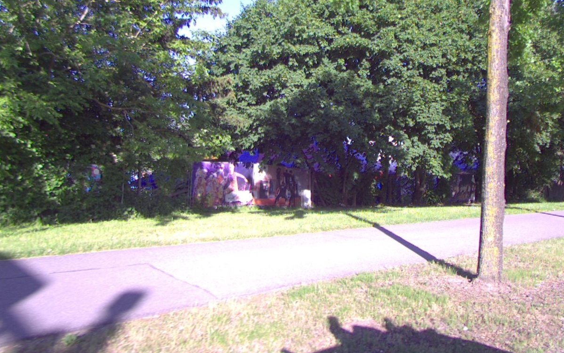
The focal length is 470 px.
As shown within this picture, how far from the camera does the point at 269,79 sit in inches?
724

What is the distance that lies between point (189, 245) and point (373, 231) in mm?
4389

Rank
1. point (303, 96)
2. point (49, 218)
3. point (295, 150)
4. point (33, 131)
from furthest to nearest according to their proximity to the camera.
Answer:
point (295, 150)
point (303, 96)
point (49, 218)
point (33, 131)

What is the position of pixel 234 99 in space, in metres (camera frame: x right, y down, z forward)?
(-2.00, -3.09, 19.66)

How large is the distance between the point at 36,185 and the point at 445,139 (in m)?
14.9

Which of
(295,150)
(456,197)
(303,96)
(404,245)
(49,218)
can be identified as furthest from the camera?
(456,197)

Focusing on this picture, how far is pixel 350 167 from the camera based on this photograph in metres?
23.9

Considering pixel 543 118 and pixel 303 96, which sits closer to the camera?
pixel 303 96

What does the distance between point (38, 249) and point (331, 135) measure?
1266 cm

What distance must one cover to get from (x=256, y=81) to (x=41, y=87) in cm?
944

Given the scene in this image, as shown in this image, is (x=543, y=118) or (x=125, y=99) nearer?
(x=125, y=99)

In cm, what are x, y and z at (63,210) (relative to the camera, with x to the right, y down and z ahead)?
(-623, 92, 1327)

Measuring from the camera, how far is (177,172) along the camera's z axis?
16.7 metres

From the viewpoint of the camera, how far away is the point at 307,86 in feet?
57.4

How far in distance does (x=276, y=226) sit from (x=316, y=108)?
8.93m

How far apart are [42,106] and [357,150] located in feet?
45.9

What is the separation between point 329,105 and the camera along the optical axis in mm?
17145

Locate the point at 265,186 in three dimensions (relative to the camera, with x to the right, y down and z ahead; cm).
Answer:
(-71, 44, 2063)

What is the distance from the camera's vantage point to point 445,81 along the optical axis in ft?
68.1

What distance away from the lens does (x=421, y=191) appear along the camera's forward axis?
90.5 feet

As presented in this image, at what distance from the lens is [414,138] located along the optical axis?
20031 mm

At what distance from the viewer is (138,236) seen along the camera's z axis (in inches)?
312

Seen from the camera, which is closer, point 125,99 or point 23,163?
point 23,163
